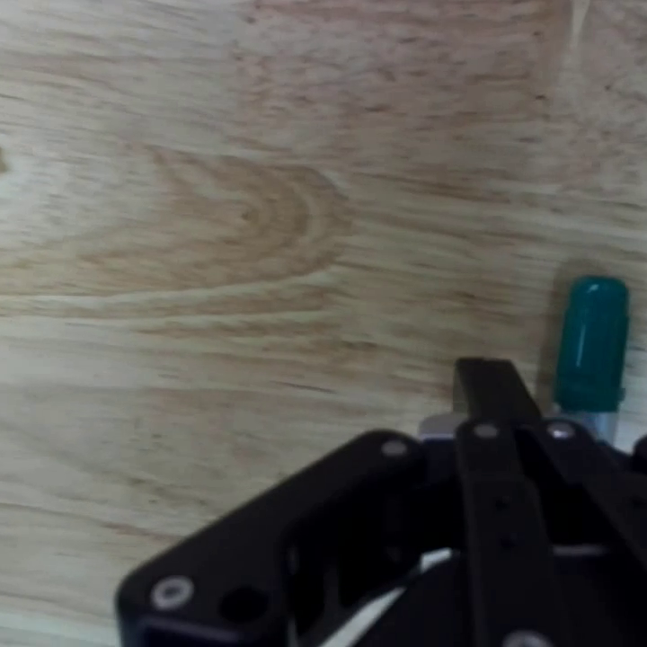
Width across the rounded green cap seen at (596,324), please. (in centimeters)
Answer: about 1.6 centimeters
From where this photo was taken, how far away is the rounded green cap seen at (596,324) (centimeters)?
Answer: about 16.8 centimeters
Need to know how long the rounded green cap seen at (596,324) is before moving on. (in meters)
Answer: about 0.035 meters
